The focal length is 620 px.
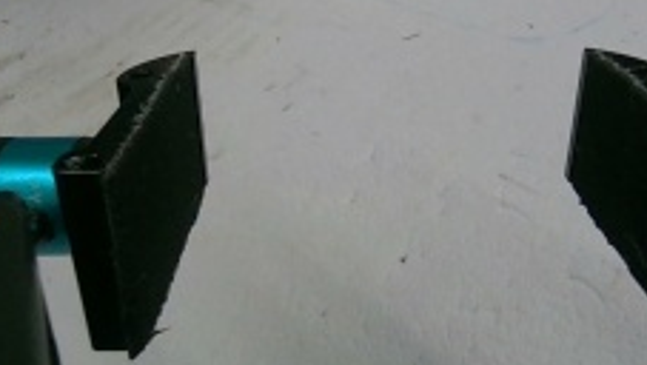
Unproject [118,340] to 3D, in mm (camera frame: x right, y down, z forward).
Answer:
(-27, 20, 83)

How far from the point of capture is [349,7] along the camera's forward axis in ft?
0.891

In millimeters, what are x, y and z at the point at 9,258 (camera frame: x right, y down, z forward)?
(-33, 8, 68)

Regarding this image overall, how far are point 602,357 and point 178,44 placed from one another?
0.678ft

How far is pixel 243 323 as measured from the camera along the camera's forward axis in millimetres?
178

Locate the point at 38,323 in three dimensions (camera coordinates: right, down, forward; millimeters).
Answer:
(-27, 13, 61)

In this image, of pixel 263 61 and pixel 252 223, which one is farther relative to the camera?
pixel 263 61

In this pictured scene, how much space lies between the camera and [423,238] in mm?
186

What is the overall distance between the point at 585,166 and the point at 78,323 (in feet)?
0.485

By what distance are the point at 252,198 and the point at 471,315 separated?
80 mm

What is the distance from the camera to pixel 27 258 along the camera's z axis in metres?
0.068

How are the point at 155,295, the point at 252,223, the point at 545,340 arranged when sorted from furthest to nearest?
the point at 252,223, the point at 545,340, the point at 155,295

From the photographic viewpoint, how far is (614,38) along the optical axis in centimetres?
23.0

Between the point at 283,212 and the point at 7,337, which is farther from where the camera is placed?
the point at 283,212

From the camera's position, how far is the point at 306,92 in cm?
23.7

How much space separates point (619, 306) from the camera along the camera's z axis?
0.533 feet

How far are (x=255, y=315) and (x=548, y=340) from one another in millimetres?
79

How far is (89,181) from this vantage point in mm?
76

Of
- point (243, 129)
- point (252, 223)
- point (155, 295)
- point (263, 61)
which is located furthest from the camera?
point (263, 61)

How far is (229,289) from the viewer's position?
0.186 metres

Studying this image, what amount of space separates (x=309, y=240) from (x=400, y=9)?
123 millimetres

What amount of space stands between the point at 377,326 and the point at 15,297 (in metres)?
0.120

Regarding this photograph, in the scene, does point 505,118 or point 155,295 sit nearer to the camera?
point 155,295
